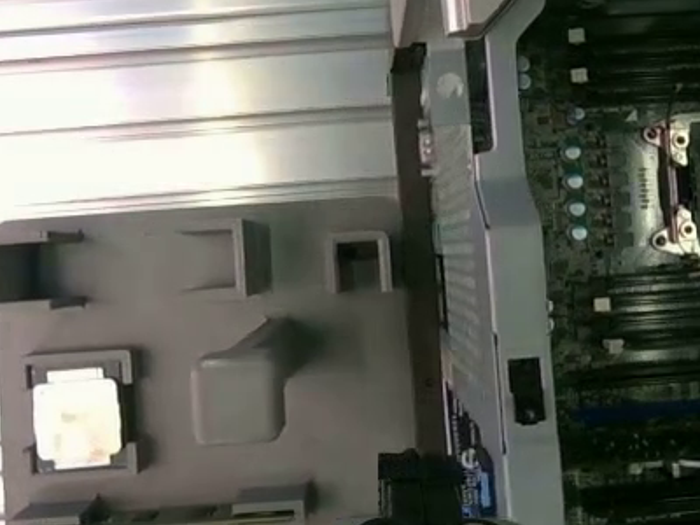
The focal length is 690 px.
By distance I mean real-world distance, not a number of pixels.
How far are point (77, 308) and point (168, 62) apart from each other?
141 millimetres

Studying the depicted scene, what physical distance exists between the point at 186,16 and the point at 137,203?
0.347ft

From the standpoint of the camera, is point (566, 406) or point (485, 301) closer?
point (485, 301)

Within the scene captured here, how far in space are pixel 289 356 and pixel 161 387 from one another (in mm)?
76

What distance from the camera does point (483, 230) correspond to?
0.208 metres

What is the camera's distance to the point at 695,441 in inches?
11.92

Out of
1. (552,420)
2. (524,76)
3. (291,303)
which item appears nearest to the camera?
(552,420)

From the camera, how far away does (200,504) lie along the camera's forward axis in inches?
14.69

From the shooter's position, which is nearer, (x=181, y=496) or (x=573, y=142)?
(x=573, y=142)

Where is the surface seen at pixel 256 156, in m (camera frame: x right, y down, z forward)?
(-0.050, -0.058, 0.375)

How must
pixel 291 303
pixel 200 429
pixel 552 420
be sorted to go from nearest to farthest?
pixel 552 420
pixel 200 429
pixel 291 303

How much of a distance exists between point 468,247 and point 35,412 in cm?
24.4

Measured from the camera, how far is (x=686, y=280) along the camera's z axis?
353 millimetres

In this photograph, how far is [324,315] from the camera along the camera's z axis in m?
0.371

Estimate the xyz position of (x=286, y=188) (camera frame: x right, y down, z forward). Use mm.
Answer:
(-34, -41, 376)

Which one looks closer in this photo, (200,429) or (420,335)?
(200,429)

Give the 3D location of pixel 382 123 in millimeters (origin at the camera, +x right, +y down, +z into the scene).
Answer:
(18, -76, 374)

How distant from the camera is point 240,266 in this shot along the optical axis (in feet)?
1.092

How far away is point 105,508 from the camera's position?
0.373m

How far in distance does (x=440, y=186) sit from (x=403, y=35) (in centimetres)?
6.9

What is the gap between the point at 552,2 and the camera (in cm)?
32.5

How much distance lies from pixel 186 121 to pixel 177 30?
51 mm

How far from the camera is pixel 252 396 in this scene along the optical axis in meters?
0.232
